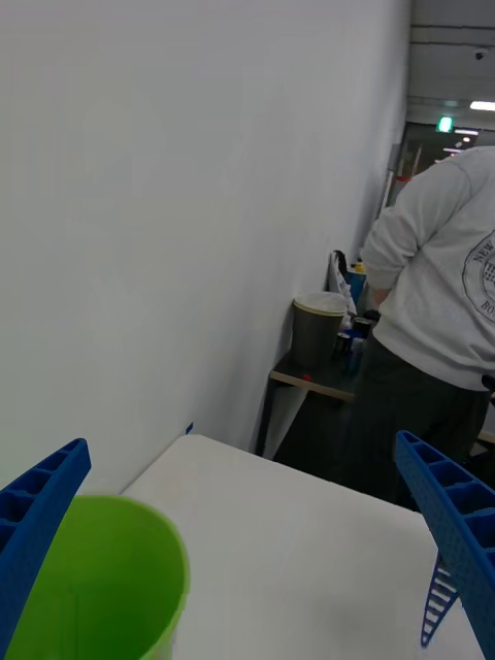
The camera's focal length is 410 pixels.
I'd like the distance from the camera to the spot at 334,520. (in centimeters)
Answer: 67.7 centimeters
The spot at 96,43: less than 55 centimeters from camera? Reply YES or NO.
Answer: YES
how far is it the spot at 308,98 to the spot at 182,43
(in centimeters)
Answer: 65.3 centimeters
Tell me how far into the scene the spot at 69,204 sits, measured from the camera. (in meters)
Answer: 0.412 meters
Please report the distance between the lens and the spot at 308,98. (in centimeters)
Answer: 107.1 centimeters
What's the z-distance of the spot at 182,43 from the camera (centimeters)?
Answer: 52.1 centimeters
